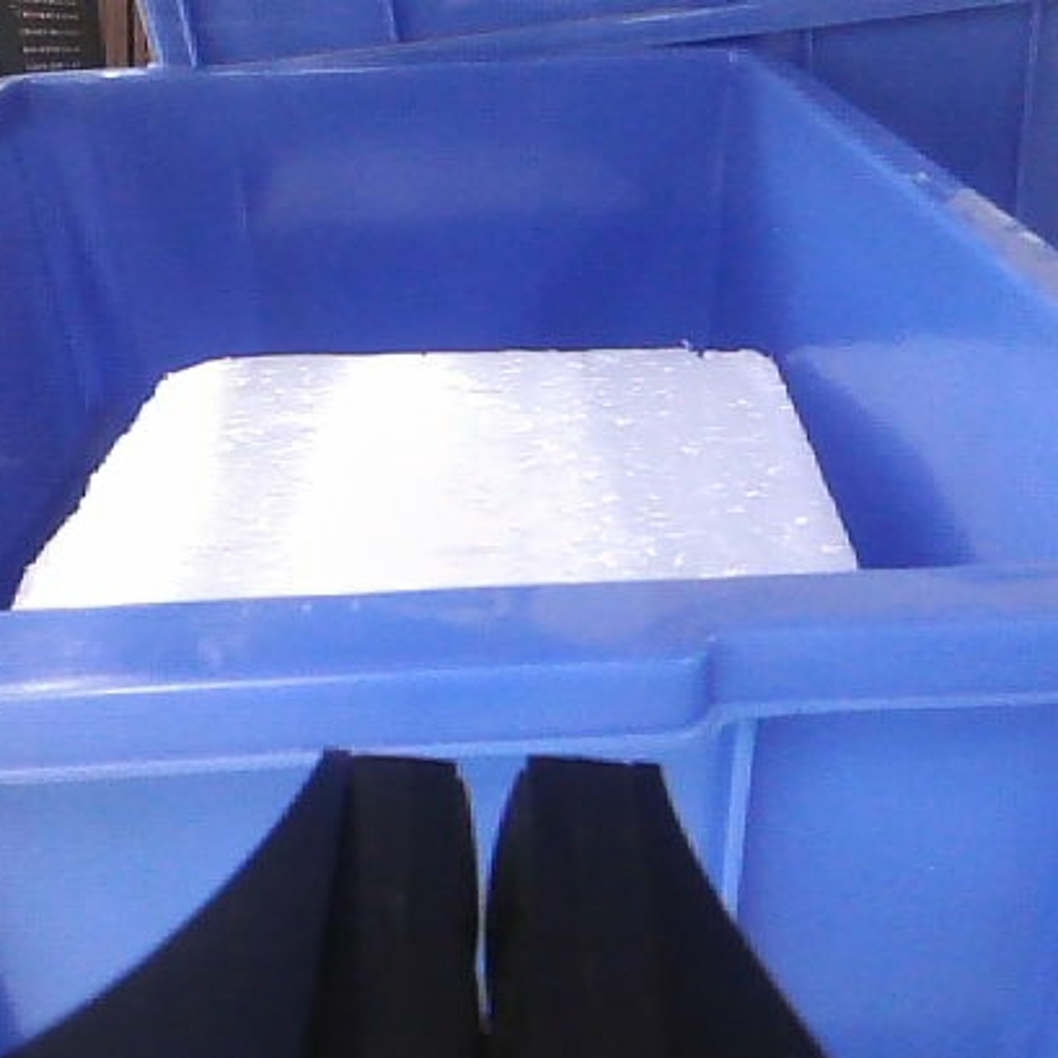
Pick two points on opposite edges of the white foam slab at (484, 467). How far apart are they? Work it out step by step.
Physical size ≈ 24.0 cm
Edge pixels: (91, 485), (810, 453)
Size in pixels = √((810 − 91)² + (485 − 453)²) = 720 px
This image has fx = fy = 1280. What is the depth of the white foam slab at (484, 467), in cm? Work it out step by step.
Distance from the camera = focal length × physical size / size in pixels = 1280 × 24.0 / 720 = 42.7 cm
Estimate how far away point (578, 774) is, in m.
0.108
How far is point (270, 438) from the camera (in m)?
0.455
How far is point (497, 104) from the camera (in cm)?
59.1
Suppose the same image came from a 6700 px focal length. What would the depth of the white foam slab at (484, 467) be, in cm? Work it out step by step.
Distance from the camera = focal length × physical size / size in pixels = 6700 × 24.0 / 720 = 223.3 cm
